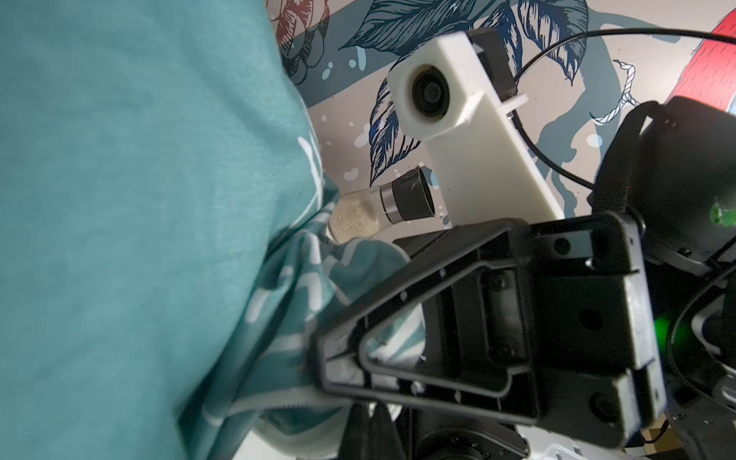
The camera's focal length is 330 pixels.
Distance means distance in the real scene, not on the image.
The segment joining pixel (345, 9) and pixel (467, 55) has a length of 38.8 cm.
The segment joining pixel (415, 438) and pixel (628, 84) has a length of 46.4 cm.
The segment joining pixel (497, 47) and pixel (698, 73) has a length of 45.0 cm.
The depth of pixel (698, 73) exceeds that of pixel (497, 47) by 26.6 cm.
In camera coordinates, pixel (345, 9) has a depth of 44.6 cm.
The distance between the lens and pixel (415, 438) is 25.5 cm.
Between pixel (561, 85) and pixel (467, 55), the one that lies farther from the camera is pixel (561, 85).
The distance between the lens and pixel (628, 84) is 42.1 cm.
